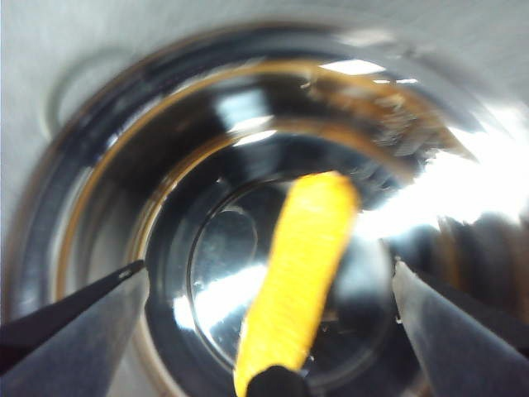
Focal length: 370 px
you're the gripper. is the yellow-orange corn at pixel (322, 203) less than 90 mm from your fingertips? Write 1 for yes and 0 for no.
1
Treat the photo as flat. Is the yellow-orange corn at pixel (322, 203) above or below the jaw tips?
above
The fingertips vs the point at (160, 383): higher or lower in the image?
higher
